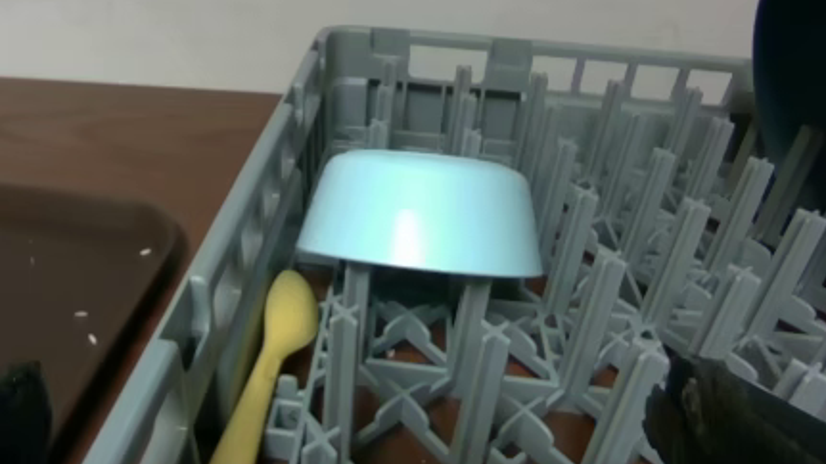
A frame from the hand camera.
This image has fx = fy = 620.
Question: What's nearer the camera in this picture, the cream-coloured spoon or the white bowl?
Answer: the white bowl

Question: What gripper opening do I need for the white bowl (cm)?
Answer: approx. 5.0 centimetres

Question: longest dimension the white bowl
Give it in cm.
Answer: approx. 10.1 centimetres

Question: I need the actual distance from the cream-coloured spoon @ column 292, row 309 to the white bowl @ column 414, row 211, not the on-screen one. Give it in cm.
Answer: approx. 8.8 centimetres

